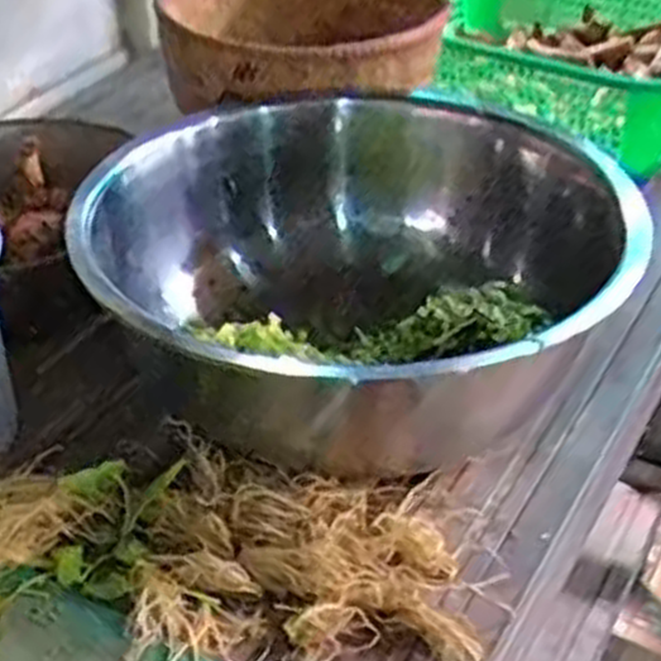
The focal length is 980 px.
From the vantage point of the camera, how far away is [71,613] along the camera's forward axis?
0.56m

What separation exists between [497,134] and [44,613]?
503 mm

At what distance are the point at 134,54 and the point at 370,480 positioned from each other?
89.4 cm

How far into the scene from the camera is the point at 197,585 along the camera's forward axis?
0.57 m

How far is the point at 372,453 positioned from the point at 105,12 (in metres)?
0.90

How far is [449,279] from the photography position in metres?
0.83

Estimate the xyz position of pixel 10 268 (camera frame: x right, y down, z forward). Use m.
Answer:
(-0.263, -0.051, 0.793)

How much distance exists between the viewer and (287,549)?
1.943 ft

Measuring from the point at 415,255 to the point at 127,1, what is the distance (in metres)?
0.70

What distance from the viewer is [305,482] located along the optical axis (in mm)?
624

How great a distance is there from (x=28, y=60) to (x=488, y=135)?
693 millimetres

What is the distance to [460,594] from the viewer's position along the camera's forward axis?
22.69 inches

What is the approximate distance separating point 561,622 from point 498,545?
81.6 centimetres

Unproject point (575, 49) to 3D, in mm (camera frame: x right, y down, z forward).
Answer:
(270, -309, 1202)

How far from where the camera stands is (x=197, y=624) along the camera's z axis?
0.55 metres

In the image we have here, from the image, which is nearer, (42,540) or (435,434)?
(42,540)

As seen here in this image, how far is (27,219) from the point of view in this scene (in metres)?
0.79

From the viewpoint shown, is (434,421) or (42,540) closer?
(42,540)

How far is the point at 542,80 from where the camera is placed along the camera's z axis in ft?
3.35

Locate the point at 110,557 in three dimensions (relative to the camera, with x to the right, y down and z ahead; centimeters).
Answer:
(-13.9, 14.4, 59.8)
